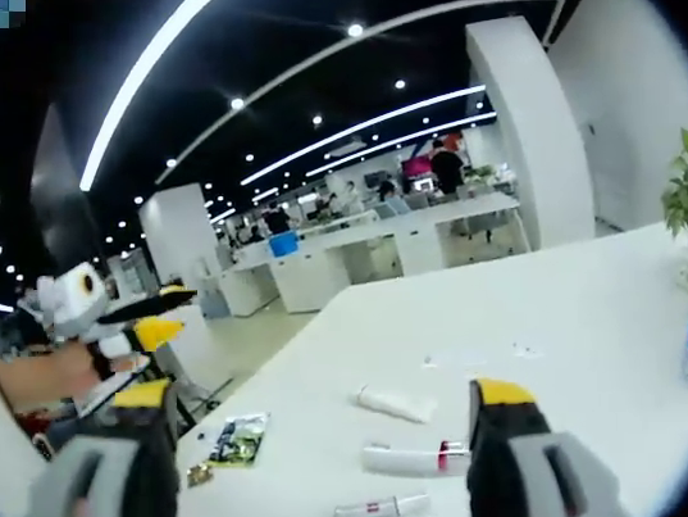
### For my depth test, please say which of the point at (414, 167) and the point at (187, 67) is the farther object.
Checking the point at (414, 167) against the point at (187, 67), the farther from the camera turns out to be the point at (414, 167).

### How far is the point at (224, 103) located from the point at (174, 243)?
The vector from the point at (224, 103) to the point at (174, 243) has a length of 2.54 m.

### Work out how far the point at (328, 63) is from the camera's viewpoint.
Looking through the camera, the point at (328, 63) is about 2.66 m away.

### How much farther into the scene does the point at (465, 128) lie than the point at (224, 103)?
The range offset of the point at (465, 128) beyond the point at (224, 103) is 2.38 m.

